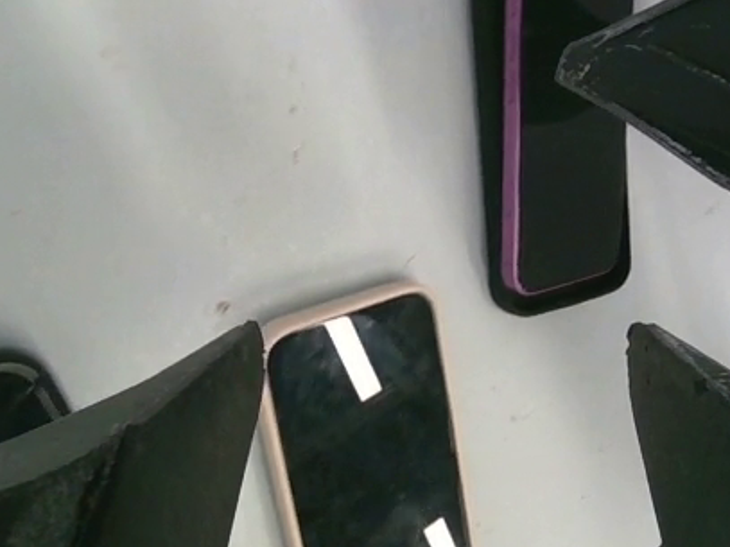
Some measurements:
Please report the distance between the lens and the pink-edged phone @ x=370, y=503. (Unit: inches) 10.6 in
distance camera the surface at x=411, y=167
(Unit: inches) 10.6 in
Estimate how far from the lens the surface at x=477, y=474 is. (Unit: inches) 12.1 in
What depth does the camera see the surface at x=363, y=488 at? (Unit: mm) 267 mm
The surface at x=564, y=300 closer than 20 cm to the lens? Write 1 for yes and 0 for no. 0
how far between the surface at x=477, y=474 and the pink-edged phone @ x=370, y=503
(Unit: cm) 6.1 cm
